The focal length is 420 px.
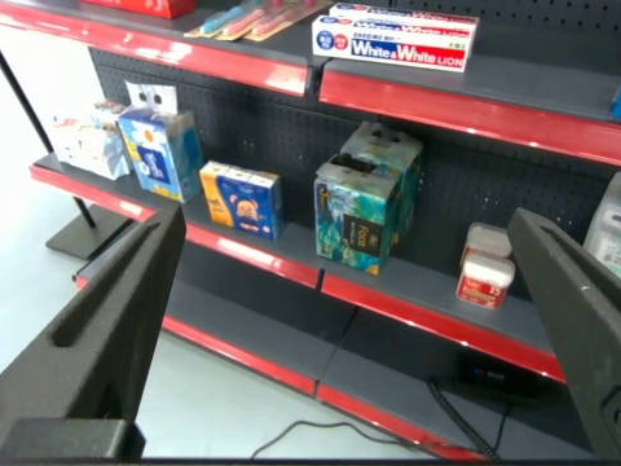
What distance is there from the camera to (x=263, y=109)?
959 millimetres

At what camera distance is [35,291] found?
1.356m

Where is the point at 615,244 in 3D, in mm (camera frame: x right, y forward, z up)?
(491, 678, -18)

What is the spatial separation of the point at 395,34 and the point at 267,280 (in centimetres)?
82.7

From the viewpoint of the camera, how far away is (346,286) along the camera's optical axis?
0.785 meters

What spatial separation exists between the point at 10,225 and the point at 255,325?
110.1 cm

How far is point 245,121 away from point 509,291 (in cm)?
67.4

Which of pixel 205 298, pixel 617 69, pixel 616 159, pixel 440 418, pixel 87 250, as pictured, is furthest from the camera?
pixel 87 250

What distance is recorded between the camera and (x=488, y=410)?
37.41 inches

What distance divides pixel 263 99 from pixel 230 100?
8.9 cm

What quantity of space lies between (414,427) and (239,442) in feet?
1.354

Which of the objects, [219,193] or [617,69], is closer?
[617,69]

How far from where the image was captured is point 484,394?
97.1 centimetres

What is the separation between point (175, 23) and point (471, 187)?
60.5 centimetres

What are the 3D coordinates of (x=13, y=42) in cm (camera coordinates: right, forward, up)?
(-160.8, 233.2, 103.3)

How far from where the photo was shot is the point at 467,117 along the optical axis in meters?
0.495

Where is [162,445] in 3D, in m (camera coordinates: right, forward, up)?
(-0.356, 1.016, -0.510)

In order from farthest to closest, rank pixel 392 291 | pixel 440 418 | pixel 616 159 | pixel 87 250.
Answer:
pixel 87 250 → pixel 440 418 → pixel 392 291 → pixel 616 159

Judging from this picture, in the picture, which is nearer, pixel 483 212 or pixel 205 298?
pixel 483 212

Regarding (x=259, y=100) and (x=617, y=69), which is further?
(x=259, y=100)

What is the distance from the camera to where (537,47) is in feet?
1.954

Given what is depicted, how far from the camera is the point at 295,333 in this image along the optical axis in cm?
109.8

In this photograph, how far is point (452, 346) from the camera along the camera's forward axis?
106.4 cm
